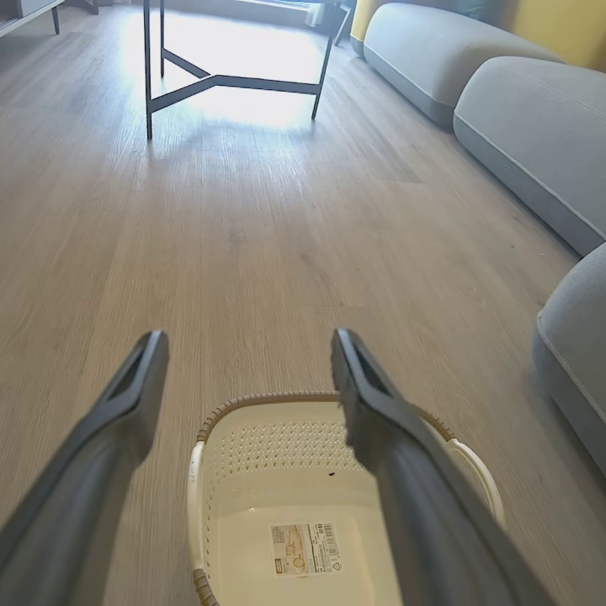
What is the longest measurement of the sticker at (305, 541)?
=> About 78 mm.
